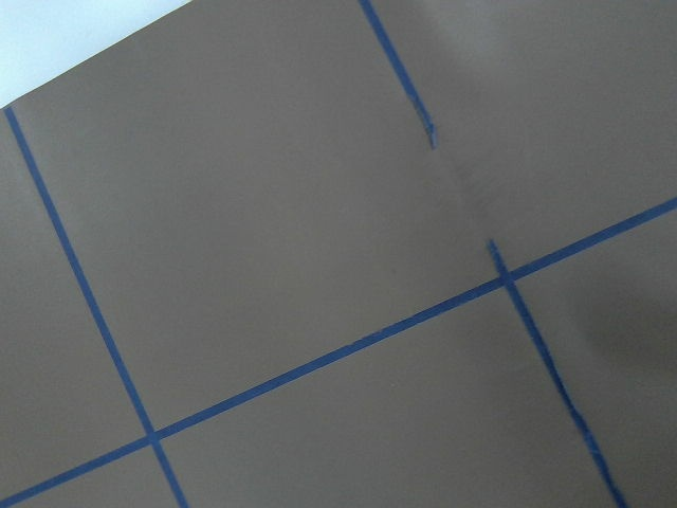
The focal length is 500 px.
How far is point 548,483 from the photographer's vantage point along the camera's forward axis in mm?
469

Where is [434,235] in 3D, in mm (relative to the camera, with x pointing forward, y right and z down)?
(478, 92, -26)

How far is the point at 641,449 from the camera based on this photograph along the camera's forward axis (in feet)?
1.501

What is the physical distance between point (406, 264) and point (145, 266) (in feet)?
0.872

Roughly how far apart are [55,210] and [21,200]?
4.0cm

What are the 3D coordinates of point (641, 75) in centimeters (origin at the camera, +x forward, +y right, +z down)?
(45.2, 27.6, -17.0)

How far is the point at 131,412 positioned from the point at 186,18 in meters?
0.406

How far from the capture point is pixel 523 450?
0.471 metres

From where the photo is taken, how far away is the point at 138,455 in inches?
20.26

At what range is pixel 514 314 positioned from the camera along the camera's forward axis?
0.470 meters

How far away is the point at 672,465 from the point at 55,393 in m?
0.610

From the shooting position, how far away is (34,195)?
20.73 inches

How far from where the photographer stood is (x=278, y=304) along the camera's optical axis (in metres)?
0.495

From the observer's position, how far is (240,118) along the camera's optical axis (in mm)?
498

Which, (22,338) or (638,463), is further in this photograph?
(22,338)

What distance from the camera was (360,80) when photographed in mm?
484

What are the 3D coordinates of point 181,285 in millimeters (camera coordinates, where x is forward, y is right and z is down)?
(507, -159, 23)

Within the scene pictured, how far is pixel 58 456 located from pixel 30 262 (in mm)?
207

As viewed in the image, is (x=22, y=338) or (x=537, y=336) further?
(x=22, y=338)

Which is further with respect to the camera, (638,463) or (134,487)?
(134,487)

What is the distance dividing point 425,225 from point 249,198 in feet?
0.579
